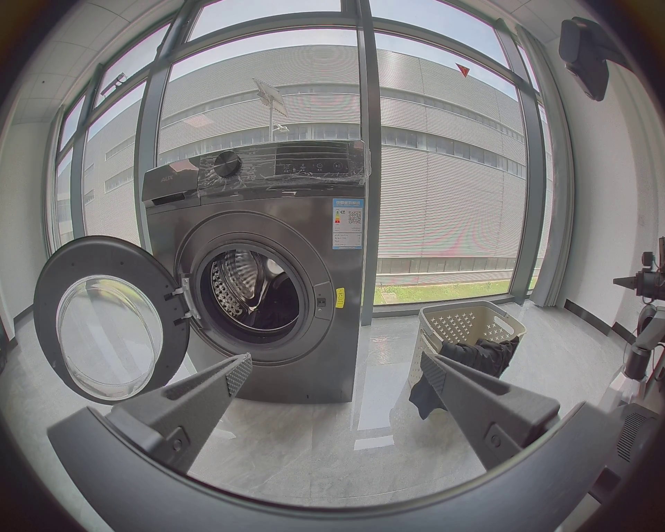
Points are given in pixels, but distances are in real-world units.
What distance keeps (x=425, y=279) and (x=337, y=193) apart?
1058mm

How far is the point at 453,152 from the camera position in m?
0.883

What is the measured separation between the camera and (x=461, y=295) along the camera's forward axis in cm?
122.8

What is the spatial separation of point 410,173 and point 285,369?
113.1cm

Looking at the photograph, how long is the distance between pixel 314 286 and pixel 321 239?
118 mm

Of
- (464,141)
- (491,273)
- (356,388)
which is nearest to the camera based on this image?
(356,388)

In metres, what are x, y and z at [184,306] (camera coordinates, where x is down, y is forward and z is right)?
(0.116, 0.419, -0.419)

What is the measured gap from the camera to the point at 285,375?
51.6cm

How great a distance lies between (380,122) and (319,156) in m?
0.696

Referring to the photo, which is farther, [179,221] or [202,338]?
[202,338]

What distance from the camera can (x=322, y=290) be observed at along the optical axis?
436mm

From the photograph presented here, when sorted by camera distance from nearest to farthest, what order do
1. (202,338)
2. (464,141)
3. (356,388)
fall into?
(202,338)
(356,388)
(464,141)

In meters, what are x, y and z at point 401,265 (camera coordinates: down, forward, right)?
(-0.001, 1.128, 0.455)

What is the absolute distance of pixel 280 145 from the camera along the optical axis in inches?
12.94

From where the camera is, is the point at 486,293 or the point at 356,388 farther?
the point at 486,293

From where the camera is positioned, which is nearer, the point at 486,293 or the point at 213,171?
the point at 213,171

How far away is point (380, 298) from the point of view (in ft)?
3.891

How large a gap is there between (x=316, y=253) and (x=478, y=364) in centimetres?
53.4

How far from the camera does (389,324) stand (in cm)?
108.4

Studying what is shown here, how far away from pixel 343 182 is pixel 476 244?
4.162ft

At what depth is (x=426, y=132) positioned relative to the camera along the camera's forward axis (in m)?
0.838

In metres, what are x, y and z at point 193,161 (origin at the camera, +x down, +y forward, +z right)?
(-0.247, 0.322, -0.328)

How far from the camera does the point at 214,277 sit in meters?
0.509
